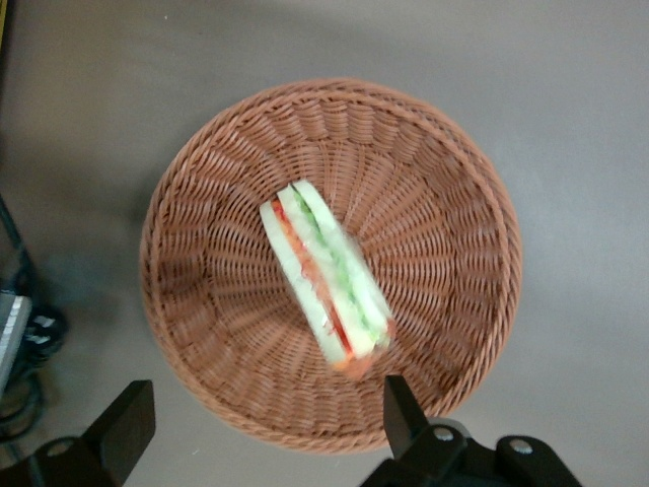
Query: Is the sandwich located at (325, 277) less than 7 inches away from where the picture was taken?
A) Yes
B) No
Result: B
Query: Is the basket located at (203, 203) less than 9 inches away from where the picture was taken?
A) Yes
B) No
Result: B
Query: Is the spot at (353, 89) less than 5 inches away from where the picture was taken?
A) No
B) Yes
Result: A
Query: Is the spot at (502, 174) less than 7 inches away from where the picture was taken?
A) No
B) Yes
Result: A
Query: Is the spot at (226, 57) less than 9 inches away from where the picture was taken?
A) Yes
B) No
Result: B
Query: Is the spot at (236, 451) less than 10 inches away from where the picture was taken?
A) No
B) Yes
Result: A
